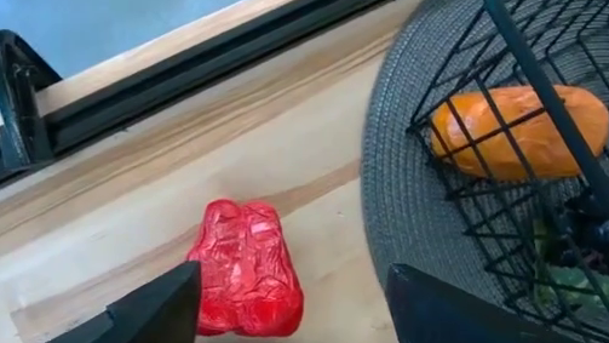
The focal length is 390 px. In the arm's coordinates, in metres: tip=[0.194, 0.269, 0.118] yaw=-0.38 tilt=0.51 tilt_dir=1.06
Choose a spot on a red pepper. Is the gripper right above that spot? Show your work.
Red pepper: at (246, 269)
Going straight down, the gripper lands at: (277, 279)
Error right in the image ≈ -0.014 m
Error up in the image ≈ 0.005 m
Image right, in the arm's axes = (cos(yaw), sin(yaw)) = (cos(-0.38), sin(-0.38)) = (0.929, -0.371)
Image up, in the arm's axes = (-sin(yaw), cos(yaw)) = (0.371, 0.929)
Move = error right × image right + error up × image up = -0.014 × (0.929, -0.371) + 0.005 × (0.371, 0.929) = (-0.011, 0.010) m
New position = tip + move = (0.194, 0.269) + (-0.011, 0.010) = (0.183, 0.279) m
Distance to move = √((-0.011)² + 0.010²) = 0.015 m
Lined up (within 0.02 m)? 0.015 < 0.02, so yes
